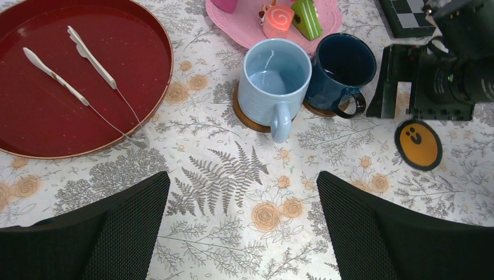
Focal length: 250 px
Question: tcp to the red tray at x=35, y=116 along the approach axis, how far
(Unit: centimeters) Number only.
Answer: 18.2

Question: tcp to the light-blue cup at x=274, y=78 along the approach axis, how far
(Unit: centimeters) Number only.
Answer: 26.2

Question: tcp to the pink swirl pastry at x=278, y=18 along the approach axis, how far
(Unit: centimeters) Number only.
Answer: 36.1

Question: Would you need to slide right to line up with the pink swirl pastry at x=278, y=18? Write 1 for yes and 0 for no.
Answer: 1

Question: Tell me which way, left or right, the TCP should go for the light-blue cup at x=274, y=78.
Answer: right

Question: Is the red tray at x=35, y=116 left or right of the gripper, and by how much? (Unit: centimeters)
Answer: left 31.2

